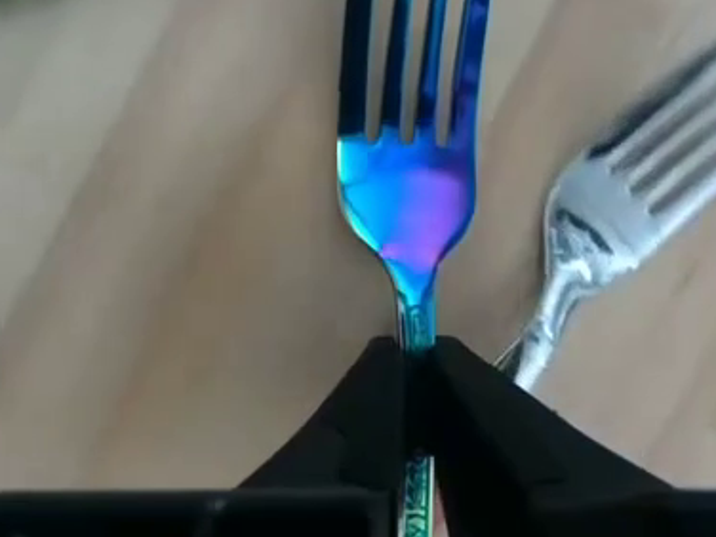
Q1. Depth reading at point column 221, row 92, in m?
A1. 0.102m

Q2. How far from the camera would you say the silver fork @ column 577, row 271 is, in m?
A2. 0.122m

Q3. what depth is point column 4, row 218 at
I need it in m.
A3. 0.095m

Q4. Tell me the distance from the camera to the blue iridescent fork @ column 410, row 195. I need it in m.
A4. 0.106m

